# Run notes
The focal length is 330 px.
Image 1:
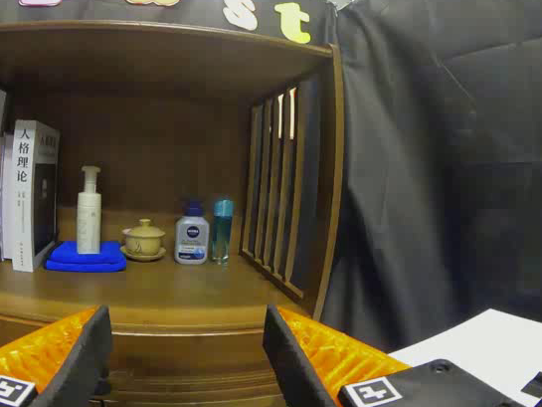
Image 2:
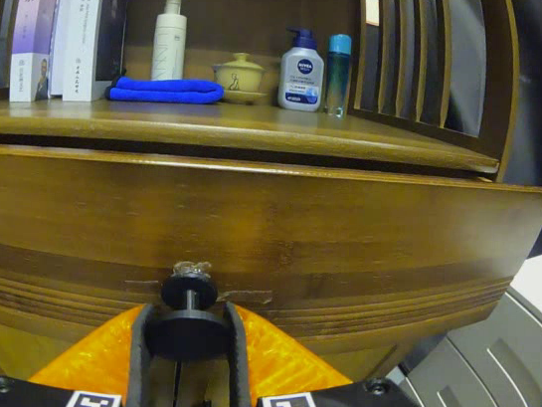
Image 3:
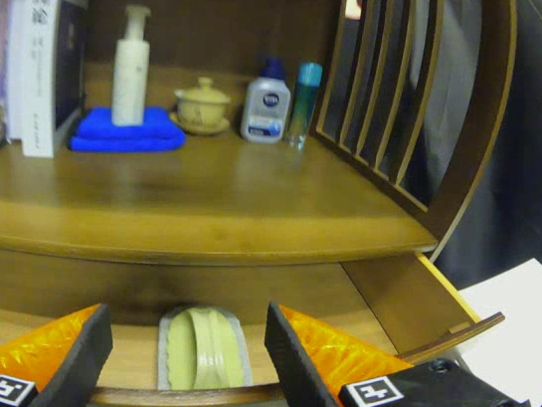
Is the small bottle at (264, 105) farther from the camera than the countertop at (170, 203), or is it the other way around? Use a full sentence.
Comparing the small bottle at (264, 105) with the countertop at (170, 203), the object at greater depth is the small bottle.
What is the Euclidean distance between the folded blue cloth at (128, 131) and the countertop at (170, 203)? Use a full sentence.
The straight-line distance between the folded blue cloth at (128, 131) and the countertop at (170, 203) is 14.0 centimeters.
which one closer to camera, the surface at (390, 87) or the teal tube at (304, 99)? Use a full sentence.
Weighing the surface at (390, 87) against the teal tube at (304, 99) for camera distance, the nearer is the surface at (390, 87).
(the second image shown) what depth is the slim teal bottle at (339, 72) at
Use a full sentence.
The distance from the camera to the slim teal bottle at (339, 72) is 44.6 centimeters.
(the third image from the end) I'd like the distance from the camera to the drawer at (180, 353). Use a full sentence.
Looking through the camera, the drawer at (180, 353) is about 31.9 centimeters away.
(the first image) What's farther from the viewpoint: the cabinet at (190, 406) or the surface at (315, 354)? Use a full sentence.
Measured from the camera, the farther of the cabinet at (190, 406) and the surface at (315, 354) is the cabinet at (190, 406).
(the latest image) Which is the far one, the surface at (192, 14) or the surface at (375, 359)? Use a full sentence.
Of the surface at (192, 14) and the surface at (375, 359), the camera is farther from the surface at (192, 14).
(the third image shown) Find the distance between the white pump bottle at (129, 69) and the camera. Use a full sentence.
Along the camera's viewing axis, the white pump bottle at (129, 69) is 34.4 centimeters out.
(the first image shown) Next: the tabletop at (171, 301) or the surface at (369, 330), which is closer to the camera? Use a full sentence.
From the camera's viewpoint, the closer of the tabletop at (171, 301) and the surface at (369, 330) is the tabletop at (171, 301).
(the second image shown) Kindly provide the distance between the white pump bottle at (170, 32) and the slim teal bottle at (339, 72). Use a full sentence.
The estimated distance from the slim teal bottle at (339, 72) to the white pump bottle at (170, 32) is 25.2 centimeters.
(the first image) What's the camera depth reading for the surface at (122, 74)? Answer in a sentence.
The distance between the camera and the surface at (122, 74) comes out to 43.9 centimeters.
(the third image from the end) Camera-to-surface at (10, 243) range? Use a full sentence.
The range from the camera to the surface at (10, 243) is 39.3 centimeters.
